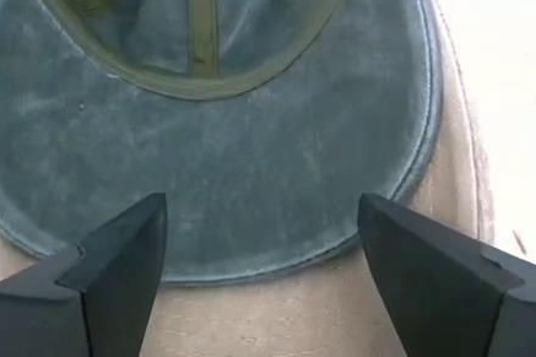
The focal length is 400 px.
How far are the tips of the gripper jaws from the dark grey hat located at x=198, y=64? Measure in millimeters.
=> 102 mm.
Please report the distance between the lens and the fabric located at x=310, y=313. Measure in millimeters.
=> 118 mm.
From the wrist cam's point of view, where is the fabric located at x=310, y=313 relative to the gripper's aim, horizontally and vertically? Measure in millimeters.
=> Right 15 mm; down 35 mm.
